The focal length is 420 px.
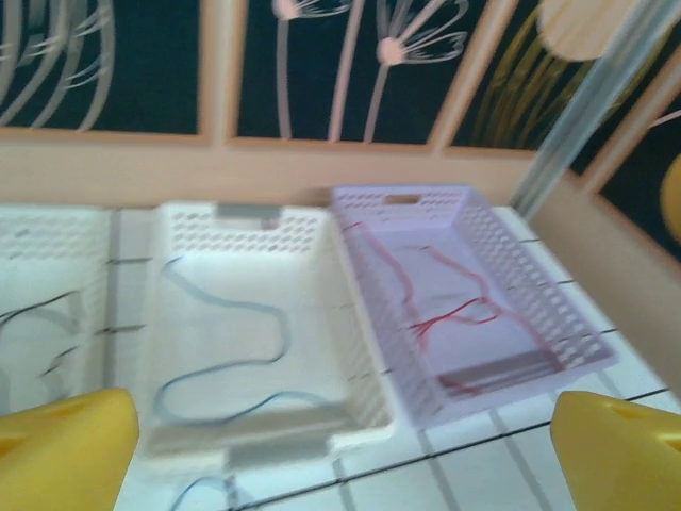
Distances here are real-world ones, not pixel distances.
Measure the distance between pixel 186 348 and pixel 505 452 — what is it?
1.183 feet

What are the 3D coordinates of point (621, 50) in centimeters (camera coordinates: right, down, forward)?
(44.0, -32.2, 64.7)

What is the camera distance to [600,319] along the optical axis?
65.2 centimetres

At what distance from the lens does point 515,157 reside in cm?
76.5

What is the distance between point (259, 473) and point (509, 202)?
70.6 cm

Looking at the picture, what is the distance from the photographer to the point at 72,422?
0.075m

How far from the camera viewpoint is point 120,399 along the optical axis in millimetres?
89

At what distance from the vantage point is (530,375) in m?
0.535

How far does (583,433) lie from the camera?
84 millimetres

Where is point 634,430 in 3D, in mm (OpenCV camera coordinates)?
(51, 30, 72)

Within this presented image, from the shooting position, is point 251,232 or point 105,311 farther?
point 251,232

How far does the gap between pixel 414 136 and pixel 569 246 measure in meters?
0.370

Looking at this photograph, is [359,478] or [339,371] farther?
[339,371]

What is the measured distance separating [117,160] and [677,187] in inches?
30.72

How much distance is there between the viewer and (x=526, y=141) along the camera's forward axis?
744 mm

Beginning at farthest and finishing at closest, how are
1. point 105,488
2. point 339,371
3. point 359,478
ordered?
point 339,371 → point 359,478 → point 105,488

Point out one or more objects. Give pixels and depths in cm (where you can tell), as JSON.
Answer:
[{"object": "thin red cable", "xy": [468, 311]}, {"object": "lilac plastic basket", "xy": [532, 309], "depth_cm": 58.3}]

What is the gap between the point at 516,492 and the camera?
42.4 centimetres
